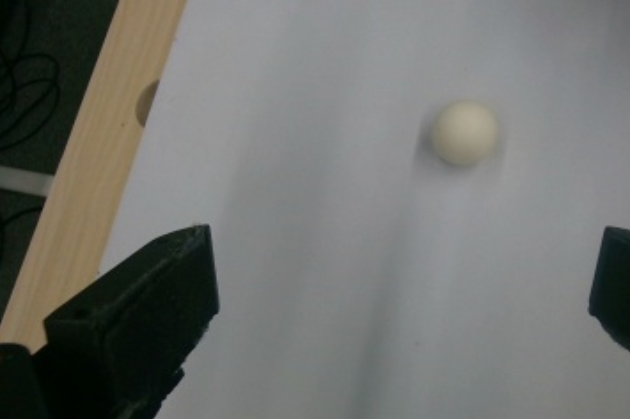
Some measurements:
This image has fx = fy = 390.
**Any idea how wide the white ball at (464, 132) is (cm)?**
3.8 centimeters.

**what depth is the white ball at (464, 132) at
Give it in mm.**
225 millimeters.

